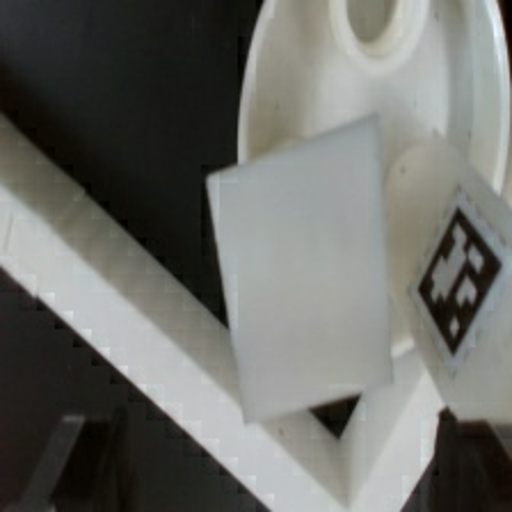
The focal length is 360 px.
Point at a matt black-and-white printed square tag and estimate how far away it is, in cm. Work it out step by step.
Position in the image: (460, 280)
Edges: (423, 266), (494, 299)
Size in the image = √((494 − 423)² + (299 − 266)²) = 78 px
Actual size ≈ 2.4 cm
Distance from the camera = focal length × actual size ÷ size in the image = 360 × 2.4 ÷ 78 = 11.1 cm
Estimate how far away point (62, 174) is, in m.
0.173
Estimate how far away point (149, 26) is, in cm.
15.9
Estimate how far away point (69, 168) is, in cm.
17.4
